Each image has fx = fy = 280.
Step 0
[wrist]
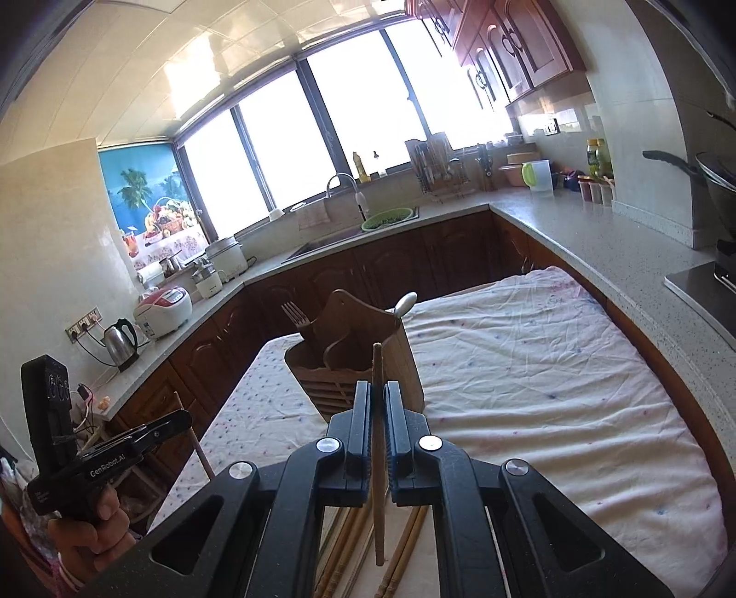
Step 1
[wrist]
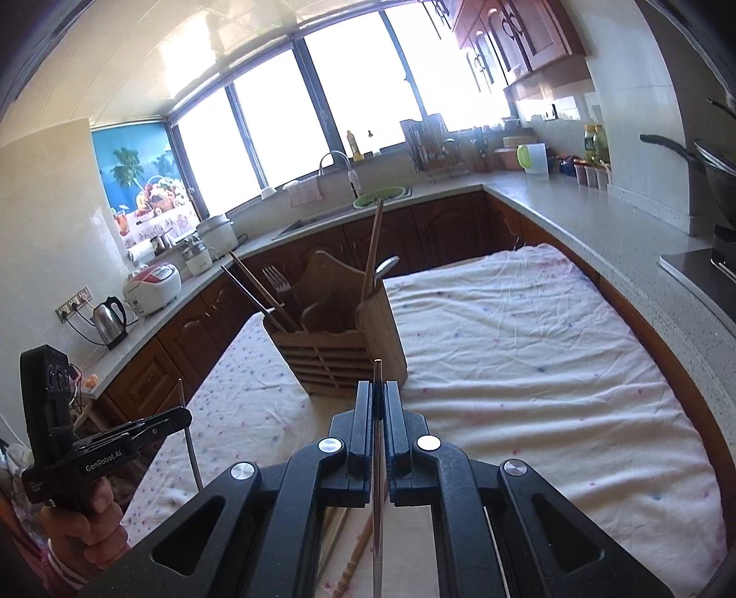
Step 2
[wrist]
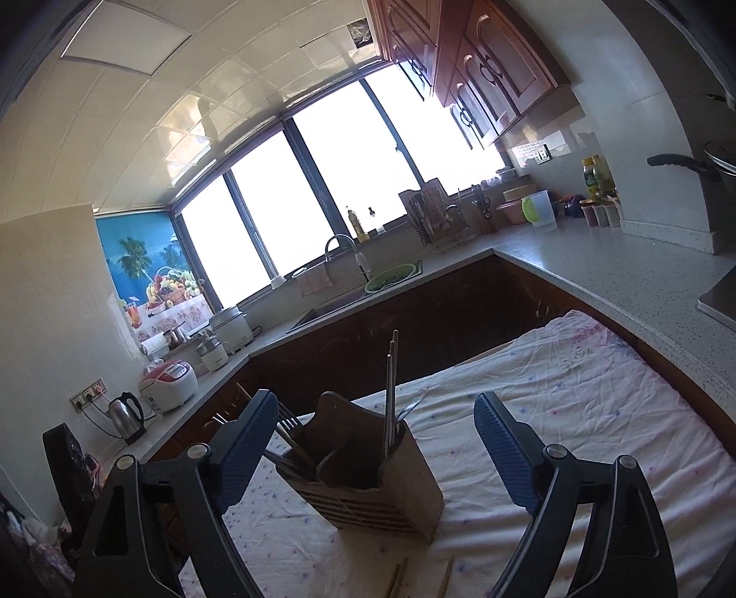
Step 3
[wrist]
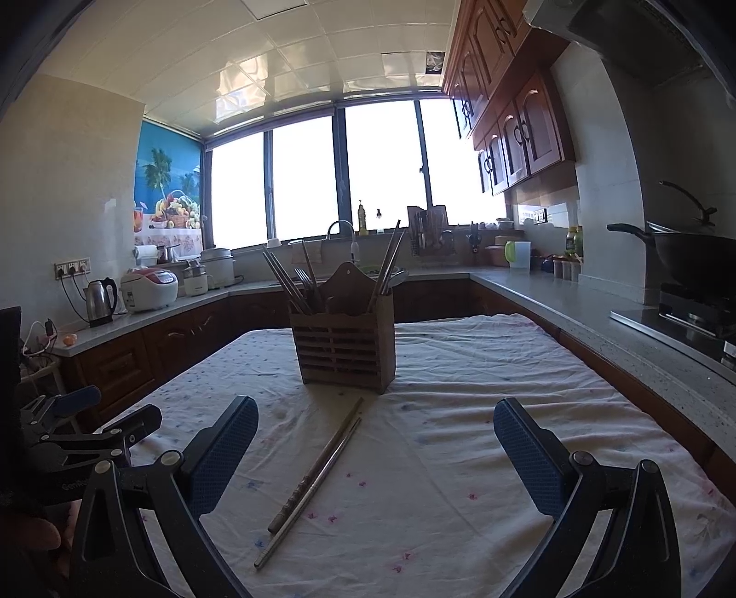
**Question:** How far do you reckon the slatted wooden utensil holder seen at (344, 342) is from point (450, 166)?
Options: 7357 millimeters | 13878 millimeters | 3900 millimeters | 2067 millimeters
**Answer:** 2067 millimeters

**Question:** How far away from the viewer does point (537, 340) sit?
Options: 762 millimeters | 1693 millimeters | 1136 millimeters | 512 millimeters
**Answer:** 512 millimeters

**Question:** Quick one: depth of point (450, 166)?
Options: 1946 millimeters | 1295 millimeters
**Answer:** 1946 millimeters

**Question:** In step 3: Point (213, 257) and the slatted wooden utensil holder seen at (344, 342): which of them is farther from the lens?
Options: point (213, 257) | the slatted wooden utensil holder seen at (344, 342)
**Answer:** point (213, 257)

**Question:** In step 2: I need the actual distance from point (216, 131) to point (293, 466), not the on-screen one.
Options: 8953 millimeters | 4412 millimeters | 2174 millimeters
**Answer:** 2174 millimeters

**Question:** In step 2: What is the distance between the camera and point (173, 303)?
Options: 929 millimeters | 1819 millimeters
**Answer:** 1819 millimeters

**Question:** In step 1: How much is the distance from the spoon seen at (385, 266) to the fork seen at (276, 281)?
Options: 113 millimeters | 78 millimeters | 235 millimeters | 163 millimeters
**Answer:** 163 millimeters

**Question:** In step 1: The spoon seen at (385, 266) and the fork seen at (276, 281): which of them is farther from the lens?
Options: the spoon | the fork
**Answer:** the fork

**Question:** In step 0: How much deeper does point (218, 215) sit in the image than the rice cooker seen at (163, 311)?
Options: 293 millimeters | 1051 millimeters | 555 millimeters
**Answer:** 1051 millimeters

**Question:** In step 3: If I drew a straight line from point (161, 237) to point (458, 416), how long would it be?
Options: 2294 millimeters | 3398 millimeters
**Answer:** 2294 millimeters

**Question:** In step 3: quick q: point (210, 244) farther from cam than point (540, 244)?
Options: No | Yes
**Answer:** Yes

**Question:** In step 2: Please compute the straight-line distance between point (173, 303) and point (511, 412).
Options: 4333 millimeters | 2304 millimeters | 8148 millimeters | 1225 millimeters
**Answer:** 2304 millimeters

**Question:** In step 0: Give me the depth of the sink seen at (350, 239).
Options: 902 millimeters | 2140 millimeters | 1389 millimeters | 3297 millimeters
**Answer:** 1389 millimeters

